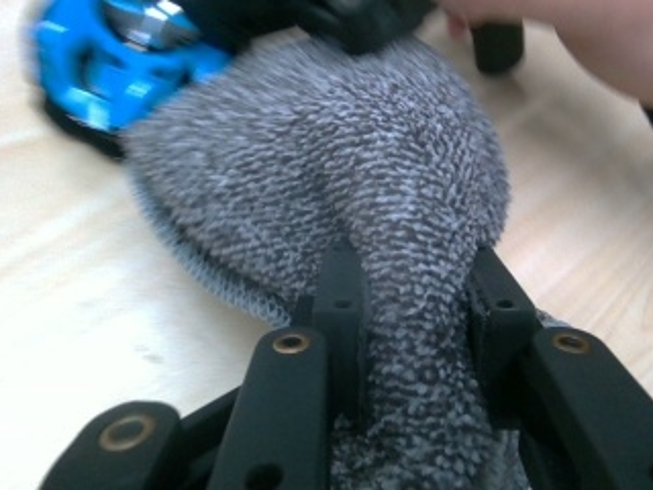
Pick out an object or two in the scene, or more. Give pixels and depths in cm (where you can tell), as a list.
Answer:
- car [105, 62]: 15.5 cm
- grey fuzzy cloth [339, 166]

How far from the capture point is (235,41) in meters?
0.156

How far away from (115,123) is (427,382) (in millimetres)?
133

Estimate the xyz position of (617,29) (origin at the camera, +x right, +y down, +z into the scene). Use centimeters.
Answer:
(10.3, -7.7, 14.8)

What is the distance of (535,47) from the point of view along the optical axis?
228 mm

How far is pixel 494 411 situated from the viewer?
2.96 inches

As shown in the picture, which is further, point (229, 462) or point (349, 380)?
point (349, 380)

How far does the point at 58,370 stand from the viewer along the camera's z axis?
0.462ft

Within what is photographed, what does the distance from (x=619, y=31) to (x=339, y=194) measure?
13.4cm

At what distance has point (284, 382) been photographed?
0.200ft

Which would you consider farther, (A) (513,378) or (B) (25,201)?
(B) (25,201)

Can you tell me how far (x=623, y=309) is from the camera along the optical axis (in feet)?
0.598

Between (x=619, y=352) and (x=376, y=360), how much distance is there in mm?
151

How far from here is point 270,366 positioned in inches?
2.53

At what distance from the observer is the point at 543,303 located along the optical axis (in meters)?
0.177

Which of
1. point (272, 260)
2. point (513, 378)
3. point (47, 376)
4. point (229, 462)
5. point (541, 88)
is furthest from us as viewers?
point (541, 88)

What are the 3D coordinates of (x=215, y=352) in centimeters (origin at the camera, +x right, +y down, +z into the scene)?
(-3.6, 3.5, 15.0)

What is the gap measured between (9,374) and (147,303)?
4.2cm
